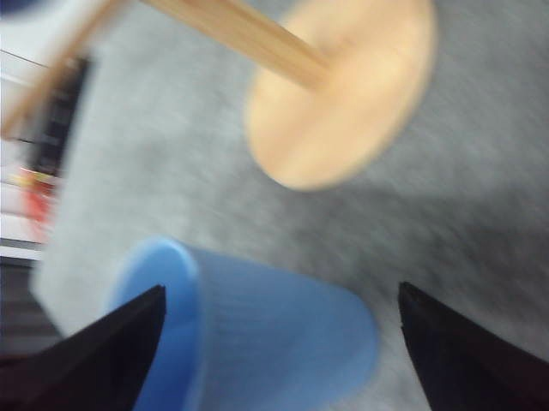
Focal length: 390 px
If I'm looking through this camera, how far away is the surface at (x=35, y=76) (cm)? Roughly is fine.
16 centimeters

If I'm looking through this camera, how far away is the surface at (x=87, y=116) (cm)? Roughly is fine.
75 centimeters

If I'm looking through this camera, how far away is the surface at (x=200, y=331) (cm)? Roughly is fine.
11 centimeters

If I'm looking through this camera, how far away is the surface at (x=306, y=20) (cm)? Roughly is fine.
27 centimeters

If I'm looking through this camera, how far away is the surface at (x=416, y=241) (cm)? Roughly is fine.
19 centimeters

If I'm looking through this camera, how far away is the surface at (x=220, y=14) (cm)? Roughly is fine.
20 centimeters

